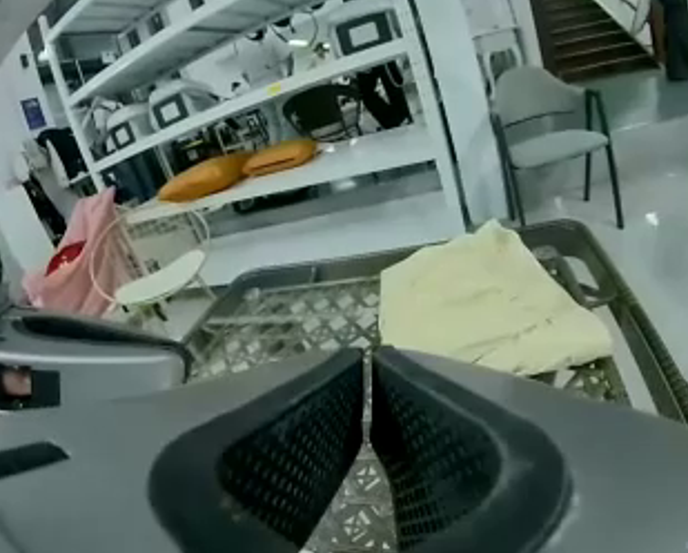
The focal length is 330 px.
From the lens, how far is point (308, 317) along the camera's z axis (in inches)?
18.83

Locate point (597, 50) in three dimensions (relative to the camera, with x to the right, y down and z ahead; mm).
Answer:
(2632, -2177, 2373)

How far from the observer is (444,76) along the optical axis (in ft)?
4.281

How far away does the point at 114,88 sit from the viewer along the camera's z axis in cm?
156.4

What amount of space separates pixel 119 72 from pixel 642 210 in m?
2.594

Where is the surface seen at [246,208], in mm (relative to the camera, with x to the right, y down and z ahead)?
(-725, -478, 2396)

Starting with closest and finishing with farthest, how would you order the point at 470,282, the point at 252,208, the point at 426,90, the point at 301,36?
1. the point at 470,282
2. the point at 426,90
3. the point at 301,36
4. the point at 252,208

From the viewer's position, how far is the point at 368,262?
53.1cm

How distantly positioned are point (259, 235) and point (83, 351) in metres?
2.065

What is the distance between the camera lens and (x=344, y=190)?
2.080 meters

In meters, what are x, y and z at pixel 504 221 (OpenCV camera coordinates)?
(0.852, -0.264, 1.660)

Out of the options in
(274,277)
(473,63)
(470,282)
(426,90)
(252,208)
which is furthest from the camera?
(252,208)

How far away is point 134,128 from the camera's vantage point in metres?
1.539

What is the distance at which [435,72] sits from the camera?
1301 millimetres

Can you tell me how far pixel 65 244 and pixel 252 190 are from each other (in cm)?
152.3

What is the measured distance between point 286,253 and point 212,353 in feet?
4.415

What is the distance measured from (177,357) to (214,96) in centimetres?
193.0

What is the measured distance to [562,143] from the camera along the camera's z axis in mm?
1184

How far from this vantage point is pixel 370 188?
199.6 cm

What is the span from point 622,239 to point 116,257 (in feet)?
8.428

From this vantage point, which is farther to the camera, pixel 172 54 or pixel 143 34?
pixel 143 34

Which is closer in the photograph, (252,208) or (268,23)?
(268,23)
